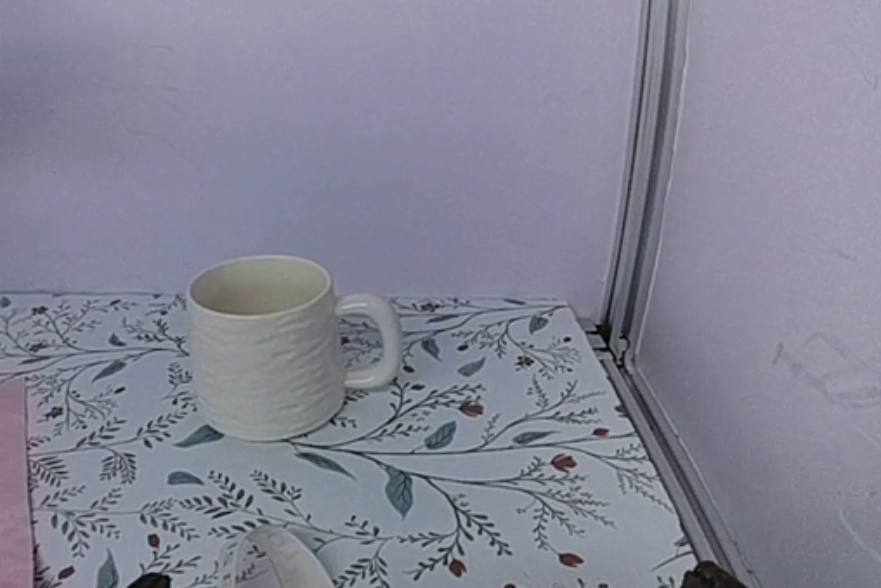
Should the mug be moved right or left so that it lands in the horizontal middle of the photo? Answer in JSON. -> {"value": "right"}
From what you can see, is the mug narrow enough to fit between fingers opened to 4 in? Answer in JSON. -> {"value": false}
